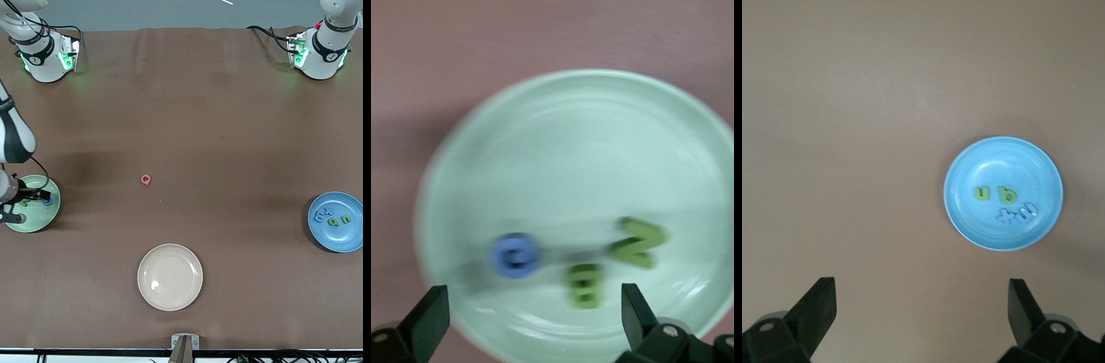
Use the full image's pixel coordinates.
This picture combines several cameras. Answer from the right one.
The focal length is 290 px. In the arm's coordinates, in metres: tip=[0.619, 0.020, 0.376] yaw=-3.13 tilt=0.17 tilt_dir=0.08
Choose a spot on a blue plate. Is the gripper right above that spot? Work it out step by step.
Blue plate: at (997, 160)
Spot straight below the gripper: (970, 198)
Gap right in the picture ~ 0.049 m
Gap up in the picture ~ 0.067 m
Picture right, in the arm's axes = (cos(yaw), sin(yaw)) = (cos(-3.13), sin(-3.13)) = (-1.000, -0.012)
Picture up, in the arm's axes = (-sin(yaw), cos(yaw)) = (0.012, -1.000)
Move = gap right * picture right + gap up * picture up = 0.049 * (-1.000, -0.012) + 0.067 * (0.012, -1.000) = (-0.048, -0.068) m
Target = tip + move = (0.619, 0.020) + (-0.048, -0.068) = (0.571, -0.048) m
Distance to move = sqrt((-0.048)**2 + (-0.068)**2) = 0.083 m
Lined up (within 0.02 m)? 0.083 >= 0.02, so no
